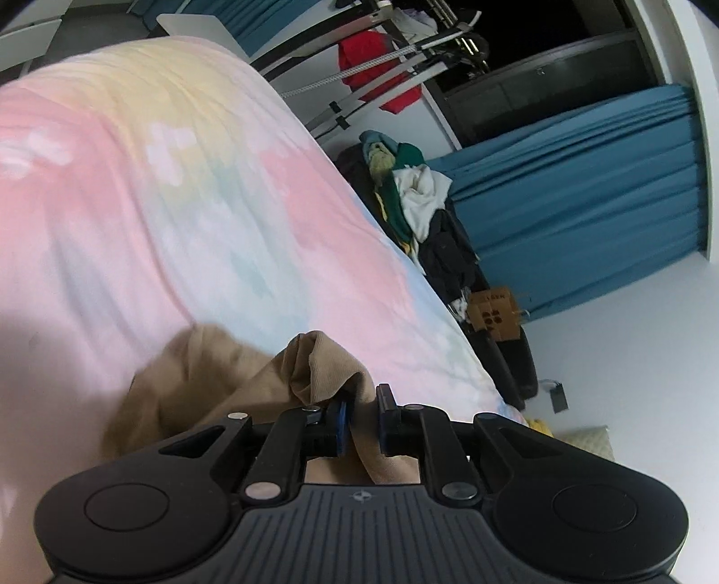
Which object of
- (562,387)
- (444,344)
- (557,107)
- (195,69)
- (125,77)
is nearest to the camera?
(125,77)

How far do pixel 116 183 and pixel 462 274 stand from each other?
144.4 centimetres

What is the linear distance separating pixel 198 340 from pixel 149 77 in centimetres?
30.8

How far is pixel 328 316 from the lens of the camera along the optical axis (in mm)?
423

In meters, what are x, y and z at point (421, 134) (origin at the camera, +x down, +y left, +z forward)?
(-0.922, -0.309, 1.538)

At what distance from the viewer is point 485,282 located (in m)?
1.999

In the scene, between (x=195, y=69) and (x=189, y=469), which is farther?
(x=195, y=69)

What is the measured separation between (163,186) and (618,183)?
6.913 ft

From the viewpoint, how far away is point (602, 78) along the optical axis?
1.152 metres

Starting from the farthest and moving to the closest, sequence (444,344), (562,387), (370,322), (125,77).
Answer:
(562,387), (444,344), (370,322), (125,77)

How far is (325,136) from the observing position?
3.387 ft

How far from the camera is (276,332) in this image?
336 millimetres

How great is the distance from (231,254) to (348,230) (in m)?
0.264

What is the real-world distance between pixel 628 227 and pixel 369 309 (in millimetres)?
2014

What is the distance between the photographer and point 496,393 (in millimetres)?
1116

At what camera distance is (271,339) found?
32.7 centimetres

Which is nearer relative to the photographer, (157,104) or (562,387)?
(157,104)

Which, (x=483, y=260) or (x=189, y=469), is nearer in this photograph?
(x=189, y=469)

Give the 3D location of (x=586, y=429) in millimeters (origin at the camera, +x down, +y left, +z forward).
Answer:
(644, -1230, 1448)

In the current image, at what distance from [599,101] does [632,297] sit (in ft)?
4.215

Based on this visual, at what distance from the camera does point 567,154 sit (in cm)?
137.3

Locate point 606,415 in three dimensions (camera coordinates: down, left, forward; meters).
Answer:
(0.575, -1.356, 1.417)

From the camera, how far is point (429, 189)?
1.291 metres
